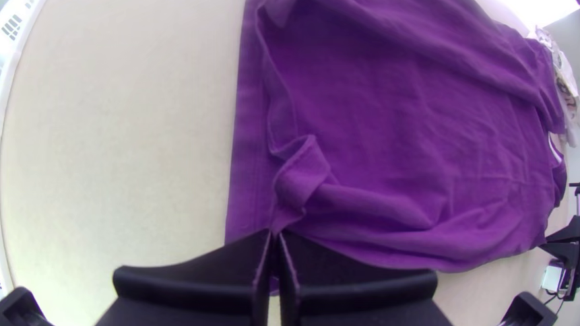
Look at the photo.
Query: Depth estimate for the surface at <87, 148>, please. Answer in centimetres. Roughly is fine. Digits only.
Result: 11
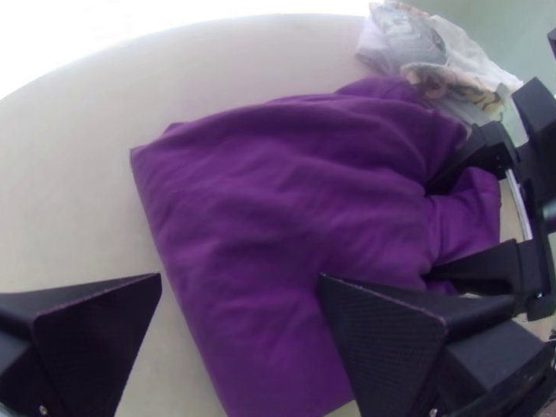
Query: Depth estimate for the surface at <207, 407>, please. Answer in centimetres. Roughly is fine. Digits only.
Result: 12
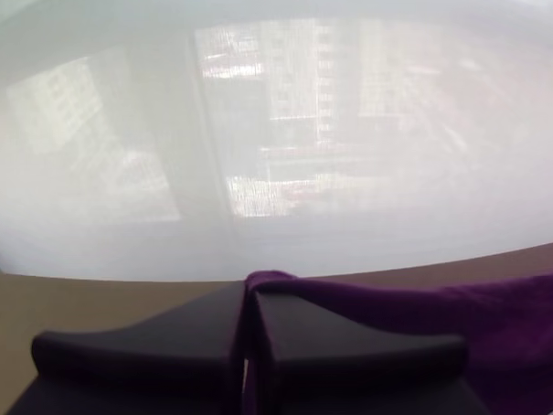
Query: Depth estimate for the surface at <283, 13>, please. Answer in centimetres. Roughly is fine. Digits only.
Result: 29
